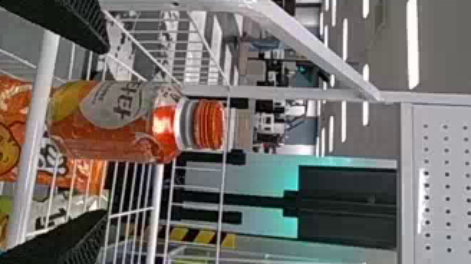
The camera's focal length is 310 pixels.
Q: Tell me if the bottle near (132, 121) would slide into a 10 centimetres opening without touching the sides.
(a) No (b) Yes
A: (b) Yes
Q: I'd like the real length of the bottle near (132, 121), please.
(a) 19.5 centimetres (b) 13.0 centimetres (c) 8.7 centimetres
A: (b) 13.0 centimetres
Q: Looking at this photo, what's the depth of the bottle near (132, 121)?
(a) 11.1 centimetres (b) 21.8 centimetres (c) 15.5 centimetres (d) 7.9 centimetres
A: (b) 21.8 centimetres
